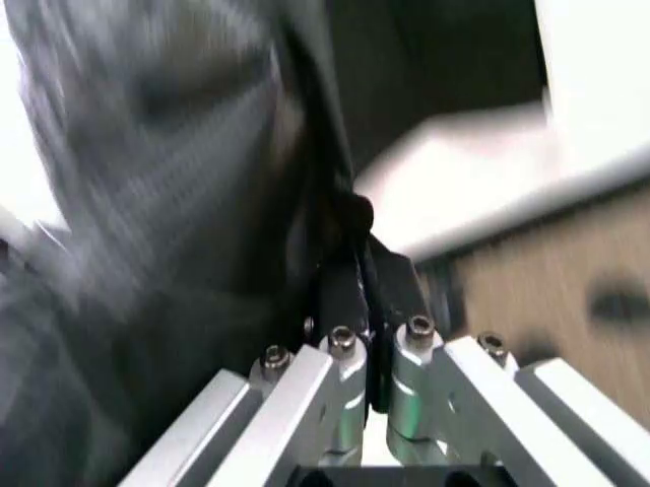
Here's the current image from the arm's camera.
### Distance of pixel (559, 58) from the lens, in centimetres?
Roughly 39.9 cm.

